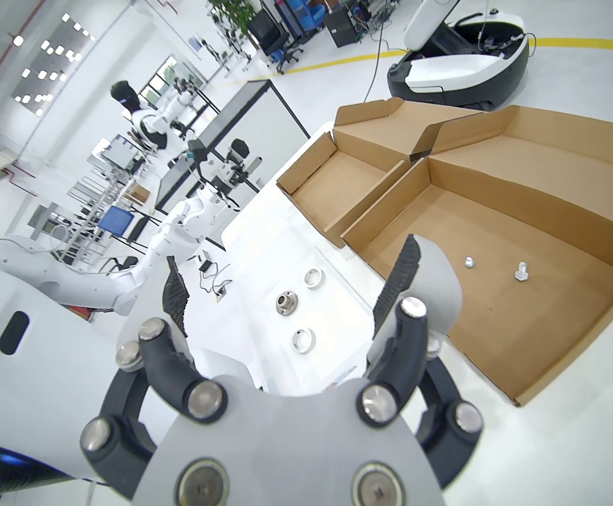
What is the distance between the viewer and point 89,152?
5.029 metres

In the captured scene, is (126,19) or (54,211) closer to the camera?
(126,19)

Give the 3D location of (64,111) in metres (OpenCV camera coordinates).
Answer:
(-4.926, -2.893, 4.575)

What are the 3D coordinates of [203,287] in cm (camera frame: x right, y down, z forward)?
(-89.0, 40.7, 223.5)

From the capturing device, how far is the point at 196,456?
4.8cm

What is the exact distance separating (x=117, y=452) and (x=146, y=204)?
16.164 feet

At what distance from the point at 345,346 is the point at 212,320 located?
68.75 inches

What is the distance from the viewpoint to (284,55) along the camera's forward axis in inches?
152.24

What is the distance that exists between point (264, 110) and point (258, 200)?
1.327 feet

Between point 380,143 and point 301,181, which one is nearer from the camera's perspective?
point 380,143

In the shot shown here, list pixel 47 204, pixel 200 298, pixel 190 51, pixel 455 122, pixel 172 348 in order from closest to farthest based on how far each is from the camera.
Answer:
pixel 172 348, pixel 455 122, pixel 200 298, pixel 190 51, pixel 47 204

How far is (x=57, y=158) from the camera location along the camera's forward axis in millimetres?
4893

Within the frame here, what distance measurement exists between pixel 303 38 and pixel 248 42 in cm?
103.1

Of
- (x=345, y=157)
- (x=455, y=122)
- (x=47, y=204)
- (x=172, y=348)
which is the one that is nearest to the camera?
(x=172, y=348)

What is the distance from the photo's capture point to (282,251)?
0.616 meters

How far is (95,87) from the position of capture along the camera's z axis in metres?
4.581

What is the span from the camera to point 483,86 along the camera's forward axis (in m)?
1.068

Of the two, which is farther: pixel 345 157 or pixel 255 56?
pixel 255 56

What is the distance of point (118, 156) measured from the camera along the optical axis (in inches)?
189.69

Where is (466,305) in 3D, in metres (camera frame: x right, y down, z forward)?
(0.244, 0.086, 0.314)

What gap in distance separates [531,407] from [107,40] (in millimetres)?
7256

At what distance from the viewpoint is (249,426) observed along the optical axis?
0.053m

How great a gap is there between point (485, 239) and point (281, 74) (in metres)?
4.818
